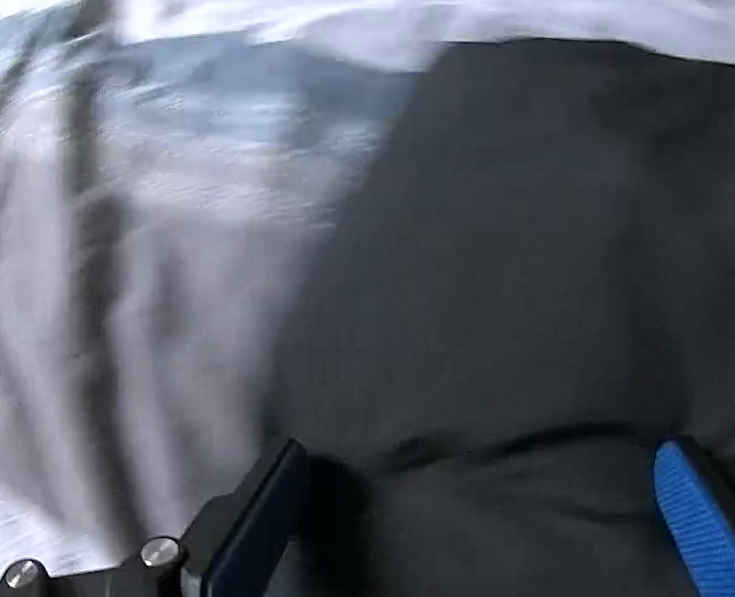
If I'm looking through this camera, how far away is the spot at pixel <686, 509> (m)? 0.082 metres
Any idea how far the spot at pixel <313, 334> is from the spot at pixel <487, 213> (m)? 0.056 metres
What is the distance between the camera and the spot at pixel <502, 428> (m)? 0.111 metres
